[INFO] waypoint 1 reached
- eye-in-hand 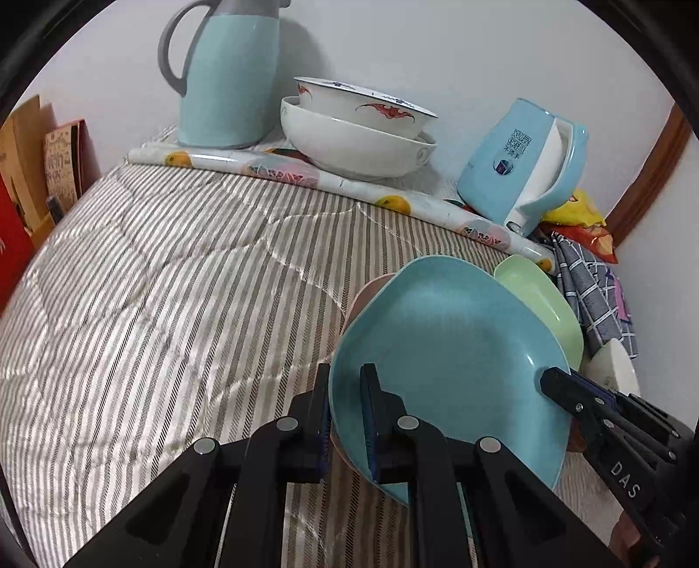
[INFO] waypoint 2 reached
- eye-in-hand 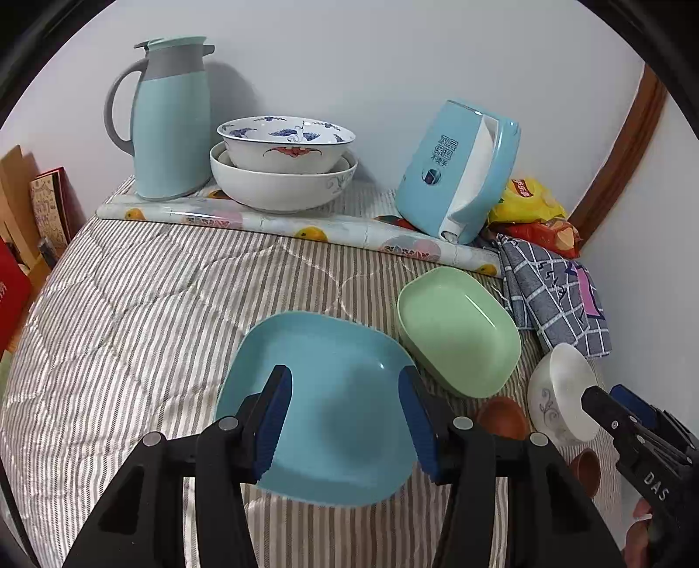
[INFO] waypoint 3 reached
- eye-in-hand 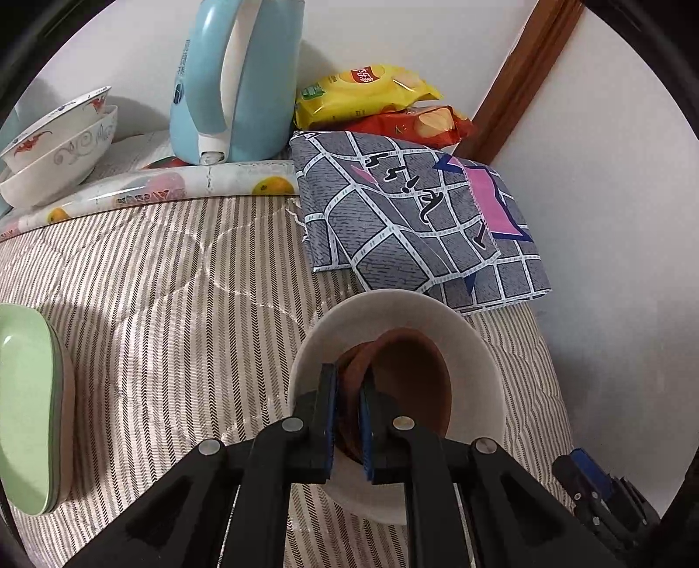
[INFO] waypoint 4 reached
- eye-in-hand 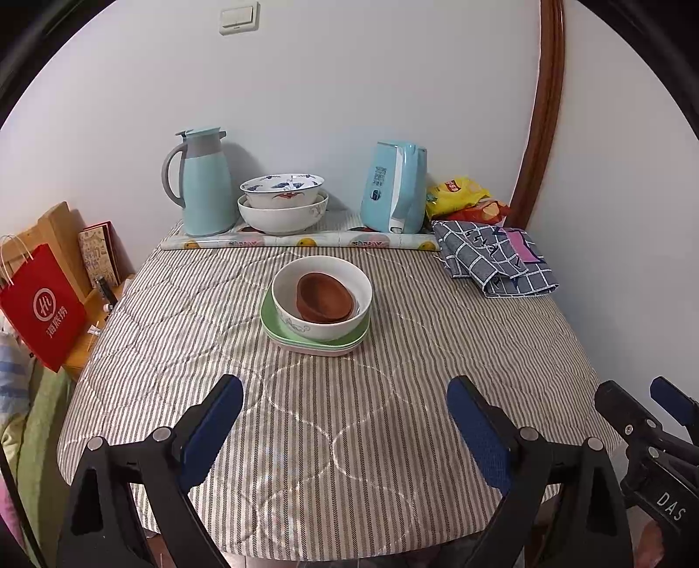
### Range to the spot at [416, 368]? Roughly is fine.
Roughly 334 millimeters from the viewpoint.

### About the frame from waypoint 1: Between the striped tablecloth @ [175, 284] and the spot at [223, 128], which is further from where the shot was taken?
The spot at [223, 128] is more distant.

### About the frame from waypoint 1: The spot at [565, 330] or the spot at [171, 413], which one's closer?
That's the spot at [171, 413].

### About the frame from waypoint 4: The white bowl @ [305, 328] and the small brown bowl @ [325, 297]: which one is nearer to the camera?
The white bowl is closer to the camera.

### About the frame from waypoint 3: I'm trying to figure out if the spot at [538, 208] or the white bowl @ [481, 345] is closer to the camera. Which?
It's the white bowl @ [481, 345].

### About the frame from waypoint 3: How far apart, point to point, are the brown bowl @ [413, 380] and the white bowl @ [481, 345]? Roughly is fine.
approx 49 millimeters

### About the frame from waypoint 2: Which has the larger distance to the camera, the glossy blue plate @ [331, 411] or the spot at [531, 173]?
The spot at [531, 173] lies farther out.

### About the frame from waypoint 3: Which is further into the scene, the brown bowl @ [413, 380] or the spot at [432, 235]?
The spot at [432, 235], it's more distant.

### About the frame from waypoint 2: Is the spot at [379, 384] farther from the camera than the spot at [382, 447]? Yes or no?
yes

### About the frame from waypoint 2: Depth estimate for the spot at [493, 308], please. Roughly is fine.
Around 289 millimeters.

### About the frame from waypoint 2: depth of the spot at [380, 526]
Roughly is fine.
Estimated at 153 millimeters.

